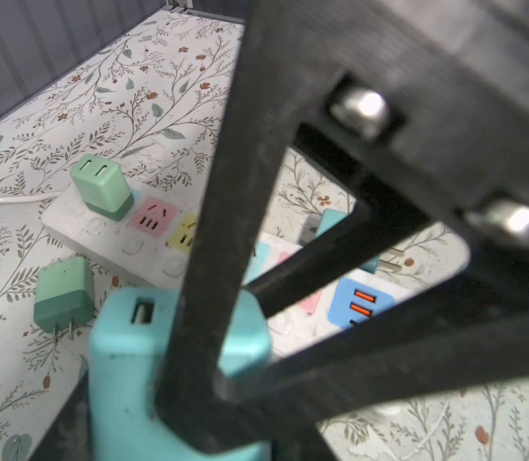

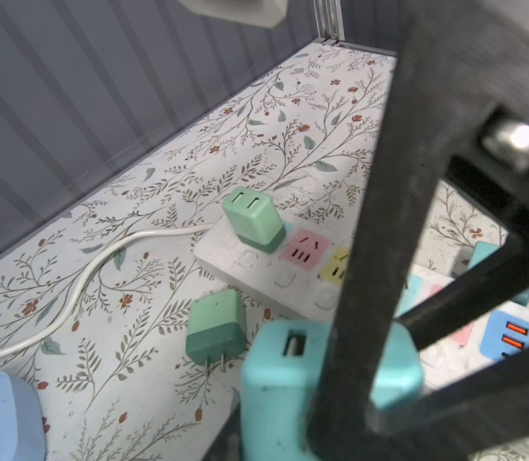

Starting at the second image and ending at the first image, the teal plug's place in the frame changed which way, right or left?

left

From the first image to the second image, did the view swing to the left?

yes

